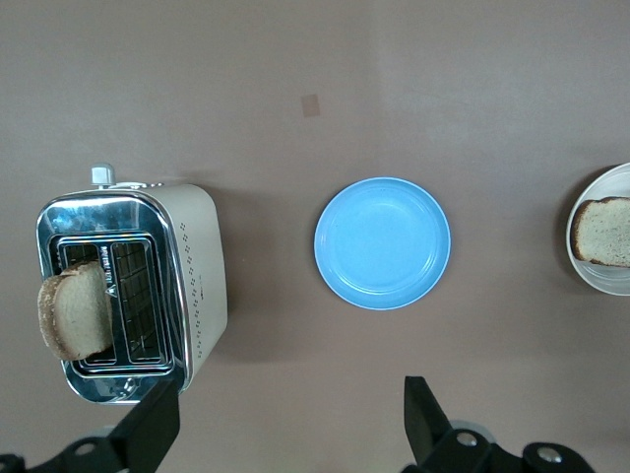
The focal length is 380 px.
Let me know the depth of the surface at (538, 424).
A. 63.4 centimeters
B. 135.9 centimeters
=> A. 63.4 centimeters
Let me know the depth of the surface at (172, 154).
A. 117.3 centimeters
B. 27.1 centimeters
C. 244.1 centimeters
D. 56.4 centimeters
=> D. 56.4 centimeters
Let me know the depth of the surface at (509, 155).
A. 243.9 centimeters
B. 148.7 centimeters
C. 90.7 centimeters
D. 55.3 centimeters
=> D. 55.3 centimeters
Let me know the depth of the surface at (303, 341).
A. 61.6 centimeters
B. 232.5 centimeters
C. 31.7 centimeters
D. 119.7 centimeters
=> A. 61.6 centimeters
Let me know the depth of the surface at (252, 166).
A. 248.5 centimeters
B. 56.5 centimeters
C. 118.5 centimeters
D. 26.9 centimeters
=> B. 56.5 centimeters
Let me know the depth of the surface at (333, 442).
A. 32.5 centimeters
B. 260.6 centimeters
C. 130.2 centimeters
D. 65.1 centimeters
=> D. 65.1 centimeters
